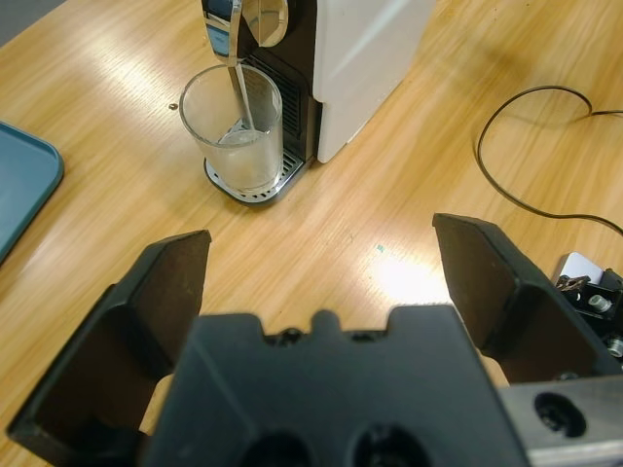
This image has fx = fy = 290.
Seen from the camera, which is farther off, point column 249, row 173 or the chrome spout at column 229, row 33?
Point column 249, row 173.
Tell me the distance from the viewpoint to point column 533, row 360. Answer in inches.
2.9 inches.
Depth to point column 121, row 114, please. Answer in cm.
31.8 centimetres.
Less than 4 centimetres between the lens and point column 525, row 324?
Nope.
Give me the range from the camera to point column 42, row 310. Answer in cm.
25.7 centimetres.
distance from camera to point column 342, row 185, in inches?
12.5 inches.
